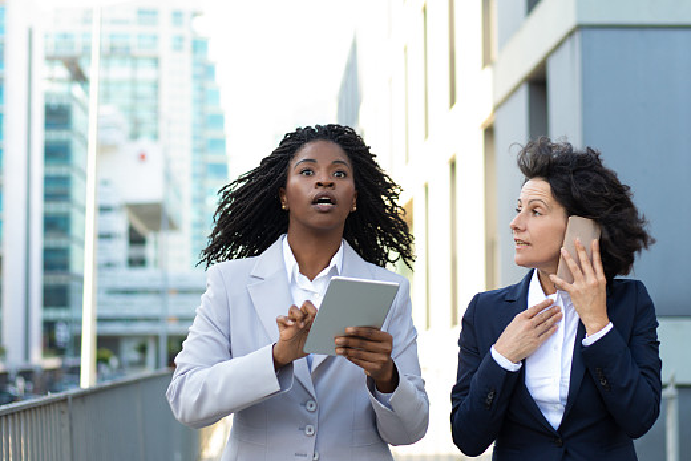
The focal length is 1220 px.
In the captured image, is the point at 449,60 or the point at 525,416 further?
the point at 449,60

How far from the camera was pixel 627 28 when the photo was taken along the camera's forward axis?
14.5 meters

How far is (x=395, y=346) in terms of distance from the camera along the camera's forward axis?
374 centimetres

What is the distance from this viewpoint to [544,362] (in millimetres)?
3684

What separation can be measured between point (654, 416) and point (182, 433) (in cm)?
1280

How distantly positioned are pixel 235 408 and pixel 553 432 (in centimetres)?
93

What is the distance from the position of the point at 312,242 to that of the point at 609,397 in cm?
102

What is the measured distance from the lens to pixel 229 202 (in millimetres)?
4405

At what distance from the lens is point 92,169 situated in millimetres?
22790

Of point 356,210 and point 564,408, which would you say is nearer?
point 564,408

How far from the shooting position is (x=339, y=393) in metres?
3.66

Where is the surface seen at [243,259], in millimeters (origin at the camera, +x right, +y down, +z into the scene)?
(-319, 92, 3861)

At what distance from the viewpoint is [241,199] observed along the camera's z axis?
14.0 feet

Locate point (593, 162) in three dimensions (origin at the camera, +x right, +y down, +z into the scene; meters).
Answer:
(0.77, -0.21, 3.76)

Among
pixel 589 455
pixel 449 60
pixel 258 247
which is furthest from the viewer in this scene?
pixel 449 60

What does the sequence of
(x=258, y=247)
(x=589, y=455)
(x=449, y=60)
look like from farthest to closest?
(x=449, y=60), (x=258, y=247), (x=589, y=455)

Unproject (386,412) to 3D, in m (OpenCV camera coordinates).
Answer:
(0.12, 0.53, 3.54)

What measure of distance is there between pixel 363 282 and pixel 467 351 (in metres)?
0.84

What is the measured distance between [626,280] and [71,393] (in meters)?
3.92

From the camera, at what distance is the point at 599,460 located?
3563 millimetres

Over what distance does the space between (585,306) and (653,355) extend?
0.32 m

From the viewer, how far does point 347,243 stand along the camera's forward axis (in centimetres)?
403

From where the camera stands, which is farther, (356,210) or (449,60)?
(449,60)
